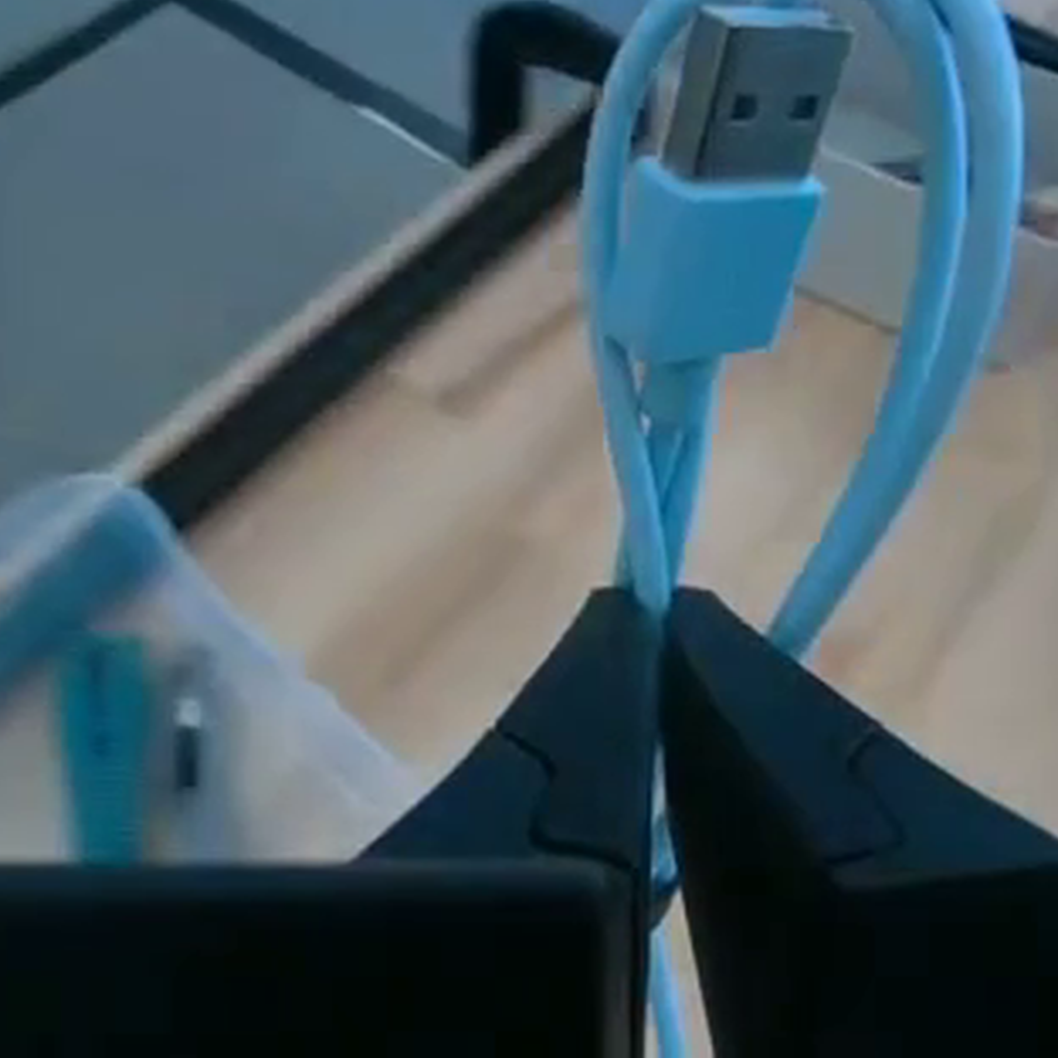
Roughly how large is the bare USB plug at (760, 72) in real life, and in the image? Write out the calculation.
Actual span ≈ 1.3 cm
Edges: (735, 179), (777, 7)
Span in the image = √((777 − 735)² + (179 − 7)²) = 177 px
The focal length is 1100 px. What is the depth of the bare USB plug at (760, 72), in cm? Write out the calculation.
Distance = focal length × actual span ÷ span in the image = 1100 × 1.3 ÷ 177 = 8.1 cm
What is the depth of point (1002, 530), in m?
0.42
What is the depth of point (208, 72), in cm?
178.0
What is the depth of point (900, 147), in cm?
52.7
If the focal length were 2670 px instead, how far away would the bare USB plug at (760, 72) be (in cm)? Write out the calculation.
Distance = focal length × actual span ÷ span in the image = 2670 × 1.3 ÷ 177 = 19.6 cm
